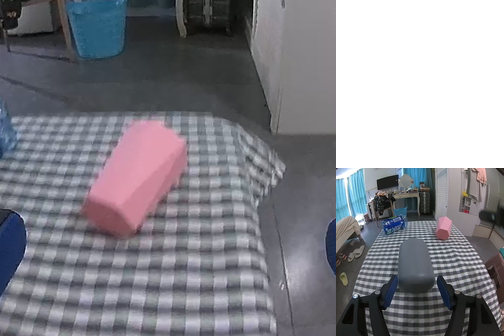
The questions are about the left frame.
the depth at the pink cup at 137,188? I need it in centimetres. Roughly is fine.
The depth is 29 centimetres.
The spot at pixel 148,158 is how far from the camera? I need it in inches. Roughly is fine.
The spot at pixel 148,158 sits about 12 inches away.
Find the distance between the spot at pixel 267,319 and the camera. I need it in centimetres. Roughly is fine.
About 24 centimetres.
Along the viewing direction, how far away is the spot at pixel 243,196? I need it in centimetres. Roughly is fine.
It's roughly 34 centimetres from the lens.
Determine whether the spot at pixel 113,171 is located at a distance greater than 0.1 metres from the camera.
Yes.
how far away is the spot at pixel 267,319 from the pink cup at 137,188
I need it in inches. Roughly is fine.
~6 inches
